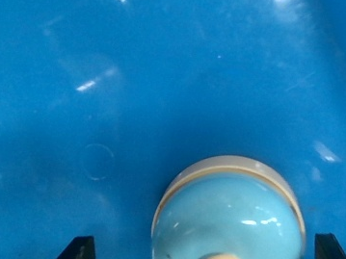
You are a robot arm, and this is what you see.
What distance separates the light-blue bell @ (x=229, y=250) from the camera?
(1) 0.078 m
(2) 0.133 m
2
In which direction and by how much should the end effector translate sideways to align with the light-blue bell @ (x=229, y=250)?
right: 0.010 m
